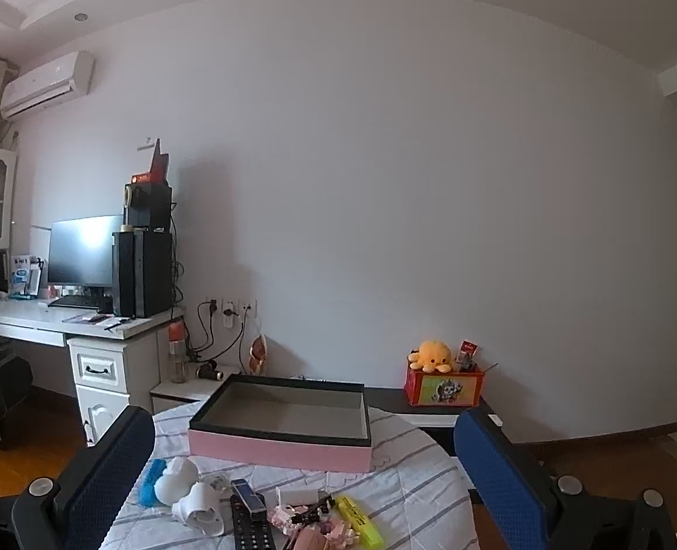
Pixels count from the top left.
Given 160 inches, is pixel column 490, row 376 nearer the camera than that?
Yes.
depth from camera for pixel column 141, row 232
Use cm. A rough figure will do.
129 centimeters.
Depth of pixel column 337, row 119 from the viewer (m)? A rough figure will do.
1.60 meters.
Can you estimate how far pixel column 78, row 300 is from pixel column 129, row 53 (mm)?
1508 millimeters.
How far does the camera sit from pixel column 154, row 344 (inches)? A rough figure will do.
52 inches.
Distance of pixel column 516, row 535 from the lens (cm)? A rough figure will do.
6 centimeters.
